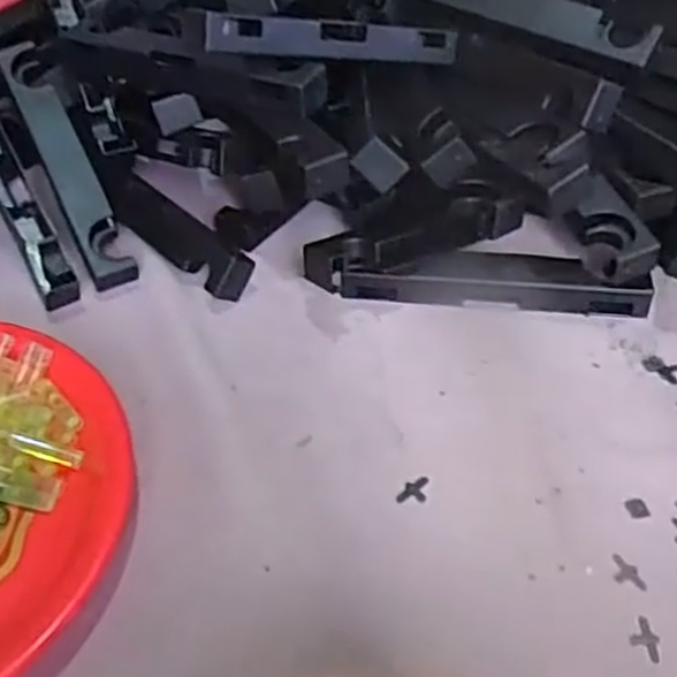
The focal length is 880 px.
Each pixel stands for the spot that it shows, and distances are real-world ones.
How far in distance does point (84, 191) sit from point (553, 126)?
1.052ft

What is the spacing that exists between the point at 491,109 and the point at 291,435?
25.8 centimetres

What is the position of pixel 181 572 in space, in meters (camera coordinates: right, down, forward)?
(-0.078, 0.117, 0.441)

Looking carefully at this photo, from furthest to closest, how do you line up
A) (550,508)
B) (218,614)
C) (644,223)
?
(644,223) → (550,508) → (218,614)

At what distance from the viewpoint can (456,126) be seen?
57.3 cm

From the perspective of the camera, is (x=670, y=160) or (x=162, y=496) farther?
(x=670, y=160)

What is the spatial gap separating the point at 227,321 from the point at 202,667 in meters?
0.234

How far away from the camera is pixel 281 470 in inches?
19.19

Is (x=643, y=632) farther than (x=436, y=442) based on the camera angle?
No

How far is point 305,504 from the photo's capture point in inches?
18.63

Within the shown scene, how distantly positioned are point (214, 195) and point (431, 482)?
0.314 metres

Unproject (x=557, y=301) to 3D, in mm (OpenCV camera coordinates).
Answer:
(142, -24, 574)

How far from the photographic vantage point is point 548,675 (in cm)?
40.9

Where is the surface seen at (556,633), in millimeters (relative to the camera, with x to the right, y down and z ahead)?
(103, 139, 424)

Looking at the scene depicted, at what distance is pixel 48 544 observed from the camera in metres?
0.455

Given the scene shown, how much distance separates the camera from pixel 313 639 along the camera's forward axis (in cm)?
41.6

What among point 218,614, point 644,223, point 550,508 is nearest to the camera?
point 218,614

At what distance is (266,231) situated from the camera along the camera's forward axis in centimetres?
63.3

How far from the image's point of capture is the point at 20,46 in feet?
2.073

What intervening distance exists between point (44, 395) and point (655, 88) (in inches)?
17.00

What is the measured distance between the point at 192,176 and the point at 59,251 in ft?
0.451

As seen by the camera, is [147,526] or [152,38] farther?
[152,38]

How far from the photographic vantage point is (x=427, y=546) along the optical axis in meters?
0.458
